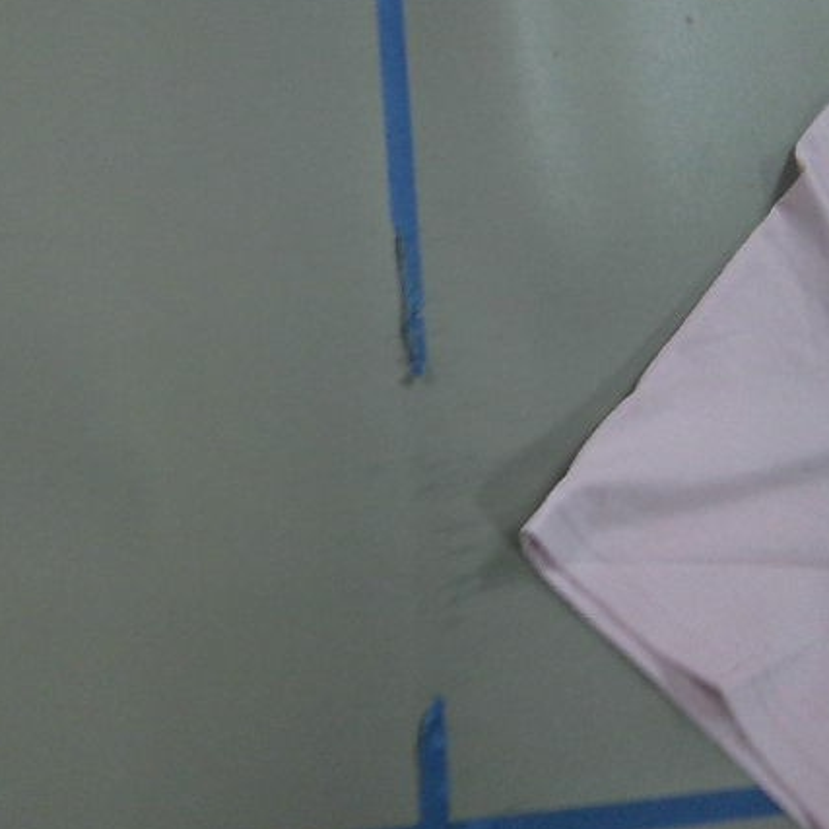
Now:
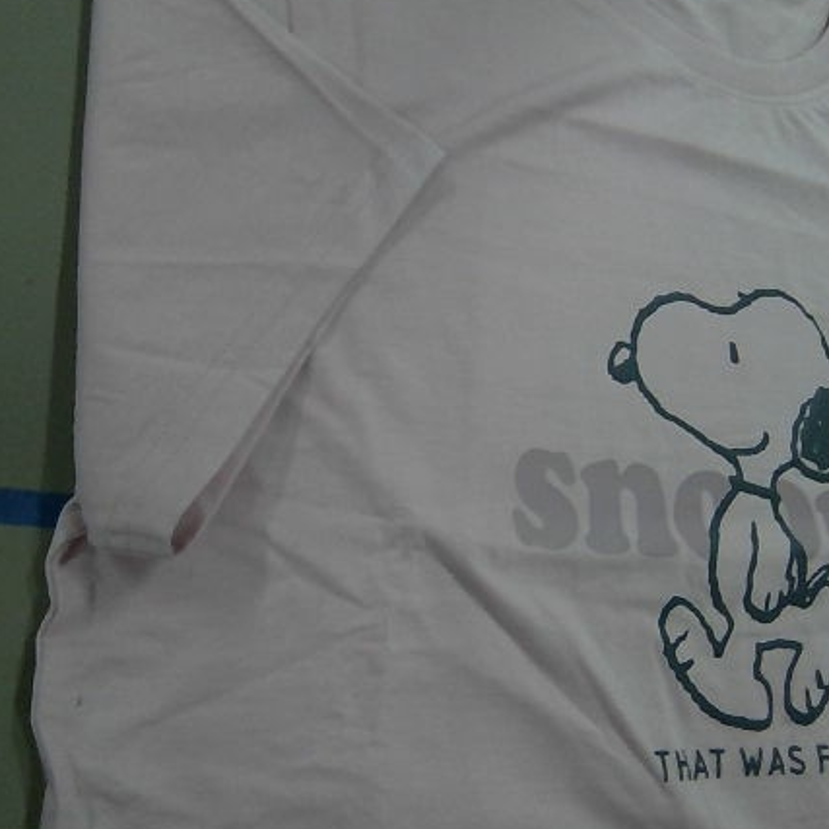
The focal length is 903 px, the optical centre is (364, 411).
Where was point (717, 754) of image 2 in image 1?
out of view
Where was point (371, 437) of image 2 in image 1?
out of view
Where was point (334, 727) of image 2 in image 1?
out of view
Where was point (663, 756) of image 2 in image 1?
out of view
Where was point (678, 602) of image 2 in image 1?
out of view
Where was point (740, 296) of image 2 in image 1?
out of view
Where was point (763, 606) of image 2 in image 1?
out of view
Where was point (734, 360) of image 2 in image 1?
out of view
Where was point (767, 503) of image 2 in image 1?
out of view
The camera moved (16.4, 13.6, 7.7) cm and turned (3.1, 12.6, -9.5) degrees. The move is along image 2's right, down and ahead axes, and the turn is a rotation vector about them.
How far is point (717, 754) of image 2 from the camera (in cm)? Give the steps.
Same point in image 1: out of view, so can't triangulate
Estimated depth ~ 31.9 cm
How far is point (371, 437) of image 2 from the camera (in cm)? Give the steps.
Same point in image 1: out of view, so can't triangulate
Estimated depth ~ 29.3 cm
